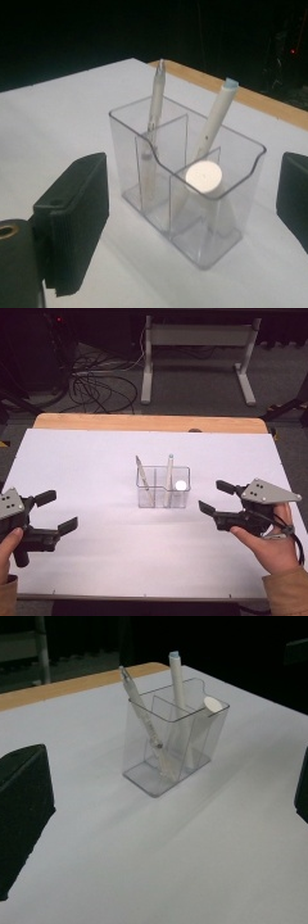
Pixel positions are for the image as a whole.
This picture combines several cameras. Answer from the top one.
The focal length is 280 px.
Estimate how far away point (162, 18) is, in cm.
124.8
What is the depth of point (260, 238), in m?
0.263
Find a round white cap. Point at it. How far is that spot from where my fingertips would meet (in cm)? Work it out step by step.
Where the fingertips would meet: at (185, 170), depth ≈ 11.2 cm
Round white cap: at (203, 177), depth ≈ 20.2 cm
Forward = object depth - fingertip depth = 20.2 - 11.2 = 9.0 cm
Right of the fingertips ≈ 2.0 cm
Down from the fingertips ≈ 1.1 cm
Straight-line distance = √(forward² + right² + down²) = √(9.0² + 2.0² + 1.1²) = 9.3 cm
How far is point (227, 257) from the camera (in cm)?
24.7
